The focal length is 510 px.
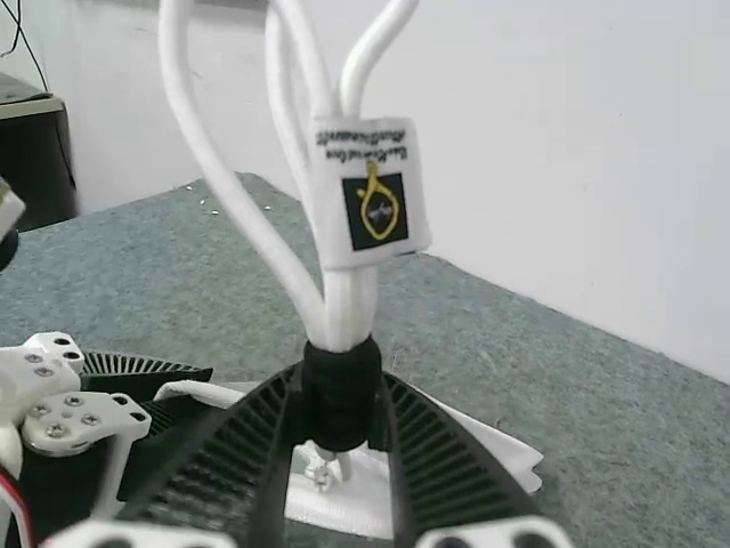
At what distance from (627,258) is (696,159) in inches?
4.90

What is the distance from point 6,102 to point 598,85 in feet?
4.164

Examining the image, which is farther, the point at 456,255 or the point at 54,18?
the point at 54,18

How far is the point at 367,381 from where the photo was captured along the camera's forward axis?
124mm

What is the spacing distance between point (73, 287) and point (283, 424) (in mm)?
536

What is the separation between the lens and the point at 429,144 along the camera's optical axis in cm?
66.5

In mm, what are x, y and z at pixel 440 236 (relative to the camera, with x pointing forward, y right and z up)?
(715, 91, 53)

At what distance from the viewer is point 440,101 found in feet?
2.050

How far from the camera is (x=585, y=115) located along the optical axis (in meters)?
0.542

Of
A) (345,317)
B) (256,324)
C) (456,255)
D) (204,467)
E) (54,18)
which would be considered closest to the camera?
(204,467)

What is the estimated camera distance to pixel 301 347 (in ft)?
1.638

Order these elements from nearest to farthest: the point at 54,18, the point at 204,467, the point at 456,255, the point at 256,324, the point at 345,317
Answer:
the point at 204,467
the point at 345,317
the point at 256,324
the point at 456,255
the point at 54,18

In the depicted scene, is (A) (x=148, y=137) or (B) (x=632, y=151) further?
(A) (x=148, y=137)

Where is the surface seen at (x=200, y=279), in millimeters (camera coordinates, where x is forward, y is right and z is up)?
(587, -200, -5)

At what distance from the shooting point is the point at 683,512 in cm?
38.8

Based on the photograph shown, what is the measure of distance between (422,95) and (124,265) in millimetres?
408

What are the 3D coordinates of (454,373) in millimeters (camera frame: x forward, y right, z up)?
(491, 76, -95)

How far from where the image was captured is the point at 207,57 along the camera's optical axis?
2.670 feet

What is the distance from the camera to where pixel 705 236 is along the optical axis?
0.523 metres

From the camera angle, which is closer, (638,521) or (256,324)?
(638,521)

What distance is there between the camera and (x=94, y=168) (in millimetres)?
1198

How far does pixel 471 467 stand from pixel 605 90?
523 mm

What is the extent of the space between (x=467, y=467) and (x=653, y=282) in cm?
55.9
